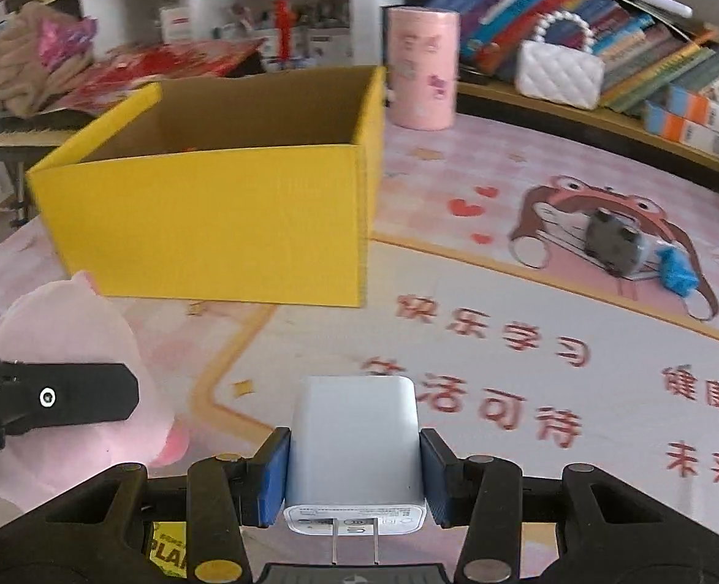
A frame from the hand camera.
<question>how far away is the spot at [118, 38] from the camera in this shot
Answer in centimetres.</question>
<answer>About 99.8 centimetres from the camera.</answer>
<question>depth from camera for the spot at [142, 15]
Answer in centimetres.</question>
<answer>It's roughly 103.8 centimetres from the lens.</answer>
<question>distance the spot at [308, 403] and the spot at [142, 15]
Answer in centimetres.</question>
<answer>It's about 137.4 centimetres.</answer>
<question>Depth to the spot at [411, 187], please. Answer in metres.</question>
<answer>Around 0.455 metres.</answer>
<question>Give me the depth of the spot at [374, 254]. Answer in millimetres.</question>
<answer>About 367 millimetres.</answer>
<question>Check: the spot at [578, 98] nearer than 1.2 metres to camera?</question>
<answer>yes</answer>
